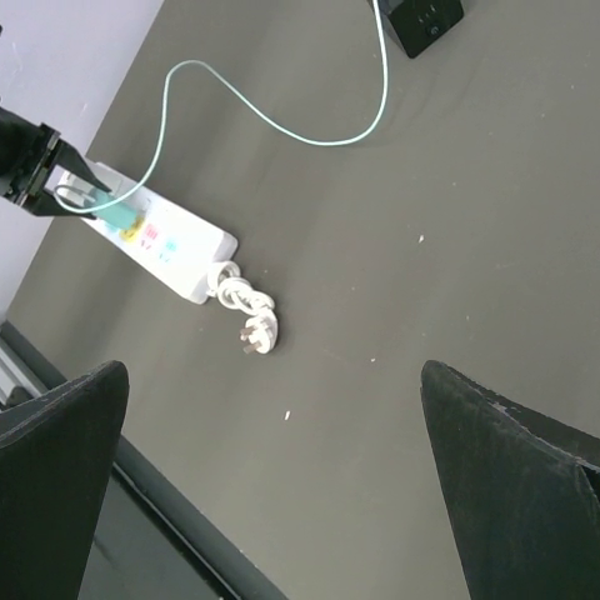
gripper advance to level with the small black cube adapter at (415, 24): 38.7 cm
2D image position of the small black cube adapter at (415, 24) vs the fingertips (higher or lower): higher
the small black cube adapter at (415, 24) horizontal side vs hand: right
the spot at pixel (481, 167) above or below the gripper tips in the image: above
